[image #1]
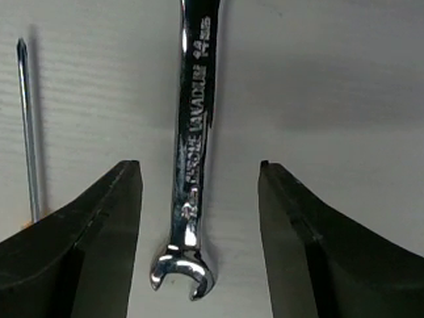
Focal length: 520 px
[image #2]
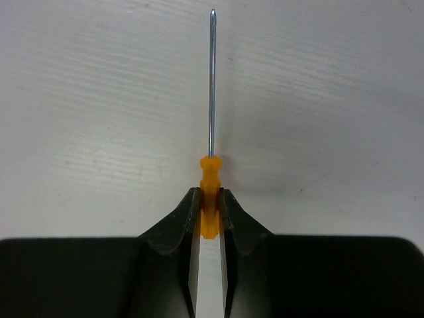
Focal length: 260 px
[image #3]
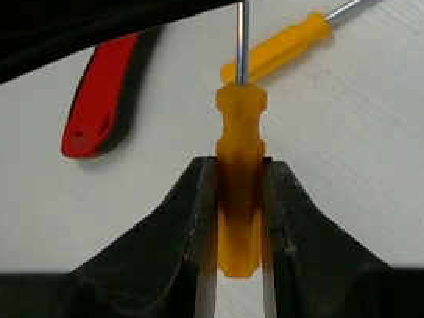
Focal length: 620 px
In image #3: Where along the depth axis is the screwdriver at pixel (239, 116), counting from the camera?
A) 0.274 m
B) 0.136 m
B
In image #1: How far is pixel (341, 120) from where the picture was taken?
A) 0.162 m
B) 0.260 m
A
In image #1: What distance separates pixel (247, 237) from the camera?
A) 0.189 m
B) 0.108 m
A
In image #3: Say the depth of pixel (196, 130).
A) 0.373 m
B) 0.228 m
A
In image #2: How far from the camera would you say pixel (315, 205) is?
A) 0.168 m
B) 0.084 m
A
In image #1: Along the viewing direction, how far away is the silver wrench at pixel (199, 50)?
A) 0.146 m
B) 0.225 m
A
